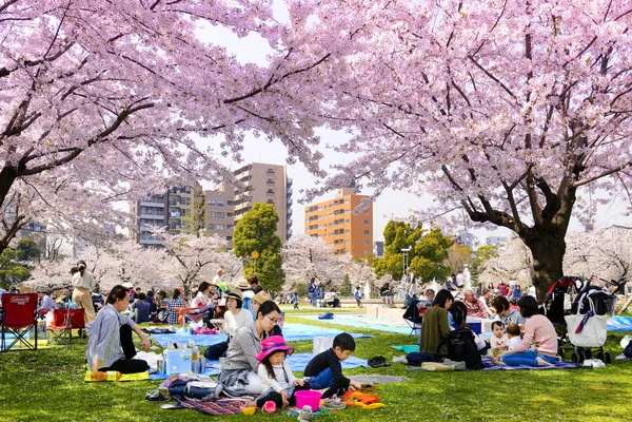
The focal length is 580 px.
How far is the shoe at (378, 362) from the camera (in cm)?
760.9
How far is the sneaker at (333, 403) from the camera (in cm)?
514.3
